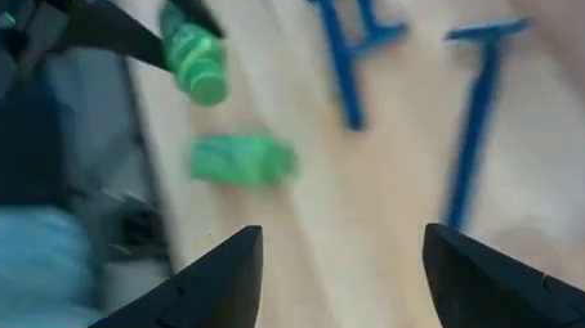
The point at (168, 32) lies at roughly 260 mm from the camera.
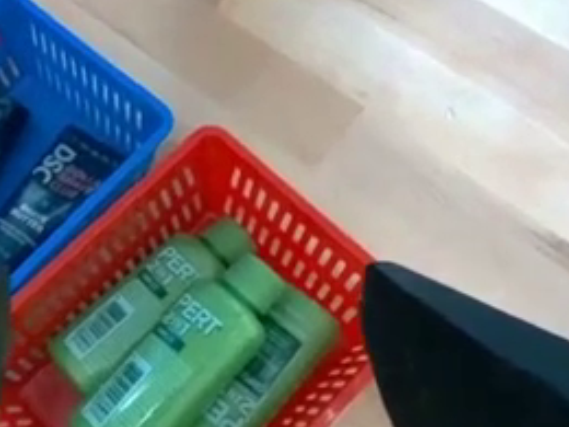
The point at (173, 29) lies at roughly 375 mm from the camera.
